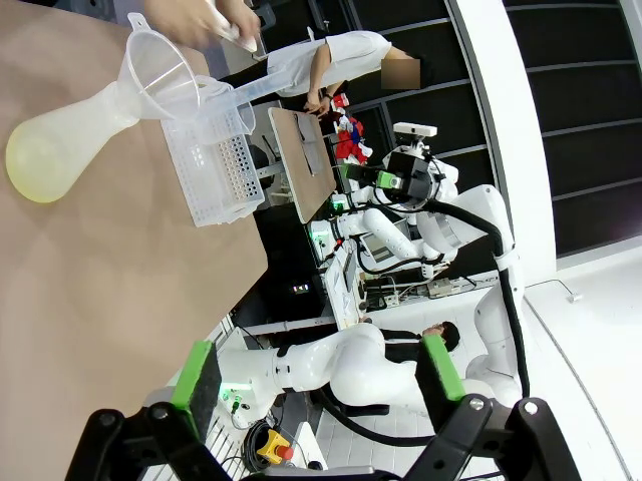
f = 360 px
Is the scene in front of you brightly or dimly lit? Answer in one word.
Brightly
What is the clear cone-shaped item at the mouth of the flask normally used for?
Pouring liquids into narrow openings
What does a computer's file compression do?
It reduces the amount of storage space a file takes up.
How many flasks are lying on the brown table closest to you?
There is one flask on the table.
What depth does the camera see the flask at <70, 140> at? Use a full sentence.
Relative to the camera, the flask at <70, 140> sits at a depth of 0.27 m.
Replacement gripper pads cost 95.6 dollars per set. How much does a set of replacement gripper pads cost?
A set of replacement gripper pads costs 95.6 dollars.
